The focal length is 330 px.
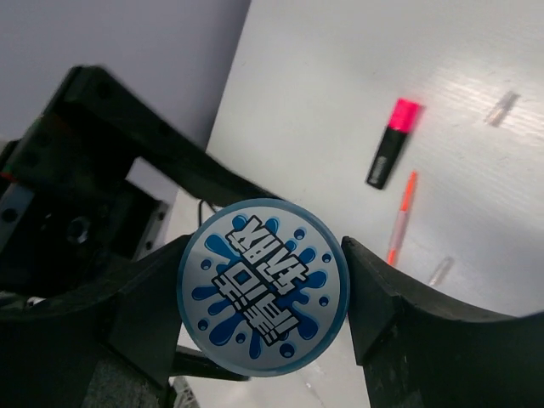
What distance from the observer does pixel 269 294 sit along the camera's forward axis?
4.56 inches

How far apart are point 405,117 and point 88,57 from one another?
0.478 metres

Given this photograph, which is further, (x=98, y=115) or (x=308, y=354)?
(x=98, y=115)

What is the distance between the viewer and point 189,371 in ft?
0.482

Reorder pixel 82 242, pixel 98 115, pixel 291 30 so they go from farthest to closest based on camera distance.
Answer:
pixel 291 30 > pixel 82 242 > pixel 98 115

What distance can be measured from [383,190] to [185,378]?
71.2cm

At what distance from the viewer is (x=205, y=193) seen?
0.195 metres

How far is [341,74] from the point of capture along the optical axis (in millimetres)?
436

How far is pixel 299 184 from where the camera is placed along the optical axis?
0.502 m

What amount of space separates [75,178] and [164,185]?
0.609m

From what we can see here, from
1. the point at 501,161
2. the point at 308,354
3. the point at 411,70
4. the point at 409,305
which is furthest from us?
the point at 411,70

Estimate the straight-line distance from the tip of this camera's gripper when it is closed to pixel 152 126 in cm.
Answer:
8.0

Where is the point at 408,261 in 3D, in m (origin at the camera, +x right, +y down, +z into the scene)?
(0.148, 0.069, 0.382)

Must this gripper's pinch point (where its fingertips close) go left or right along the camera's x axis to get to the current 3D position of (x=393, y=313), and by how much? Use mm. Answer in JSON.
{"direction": "right", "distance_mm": 32}

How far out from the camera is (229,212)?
0.124 meters

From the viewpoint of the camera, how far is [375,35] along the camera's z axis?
15.65 inches

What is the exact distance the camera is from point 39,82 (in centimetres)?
49.5

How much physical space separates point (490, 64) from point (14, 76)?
0.603 meters

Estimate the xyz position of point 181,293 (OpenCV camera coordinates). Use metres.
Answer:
(-0.035, 0.033, 0.120)

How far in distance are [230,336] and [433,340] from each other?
76 millimetres

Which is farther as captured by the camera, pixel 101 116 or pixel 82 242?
pixel 82 242

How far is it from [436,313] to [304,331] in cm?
5.6

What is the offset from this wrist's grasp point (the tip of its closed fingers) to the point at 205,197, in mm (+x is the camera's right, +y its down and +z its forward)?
(-39, -22, 55)

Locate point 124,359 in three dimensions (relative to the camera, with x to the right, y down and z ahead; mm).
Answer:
(-38, 39, 82)

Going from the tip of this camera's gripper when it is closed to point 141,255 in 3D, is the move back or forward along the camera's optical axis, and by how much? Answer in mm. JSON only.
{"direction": "forward", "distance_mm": 48}

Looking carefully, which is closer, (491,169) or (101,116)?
(101,116)

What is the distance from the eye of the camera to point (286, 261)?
118 millimetres
